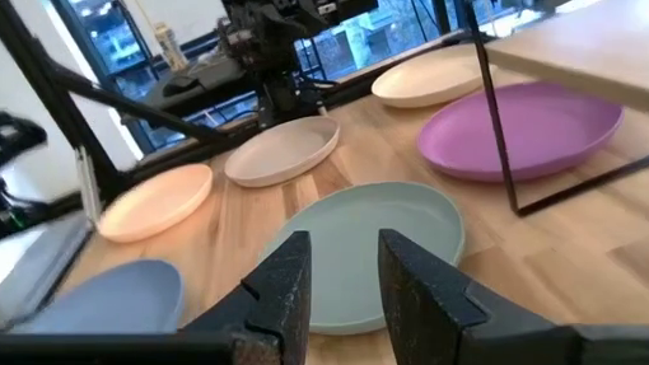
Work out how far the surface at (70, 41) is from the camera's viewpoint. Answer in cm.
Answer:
It's about 315.9 cm away.
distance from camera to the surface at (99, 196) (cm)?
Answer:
74.2 cm from the camera.
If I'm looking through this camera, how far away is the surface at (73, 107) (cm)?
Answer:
It's 68.8 cm away.
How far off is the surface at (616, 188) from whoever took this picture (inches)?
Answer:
Estimated at 13.5 in.
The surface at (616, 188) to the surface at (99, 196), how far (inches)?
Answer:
They're about 30.1 in apart.
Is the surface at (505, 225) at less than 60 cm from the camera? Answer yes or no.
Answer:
yes
